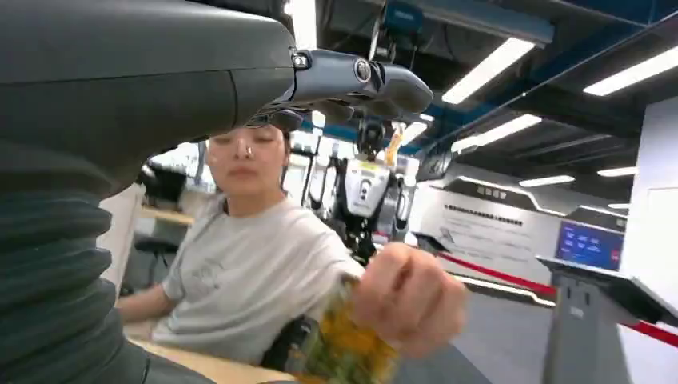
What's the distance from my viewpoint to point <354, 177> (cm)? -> 203.4 centimeters, roughly.
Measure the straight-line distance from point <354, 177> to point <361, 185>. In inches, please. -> My estimate is 2.5 inches.
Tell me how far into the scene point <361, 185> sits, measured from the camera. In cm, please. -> Estimated at 203.1 centimeters.
